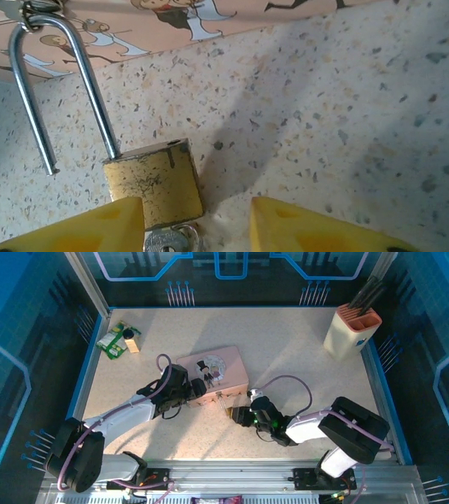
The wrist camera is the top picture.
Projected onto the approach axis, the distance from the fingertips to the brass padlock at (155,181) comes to 1.4 cm.
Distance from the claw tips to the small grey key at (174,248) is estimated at 2.9 cm.
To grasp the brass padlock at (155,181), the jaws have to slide left.
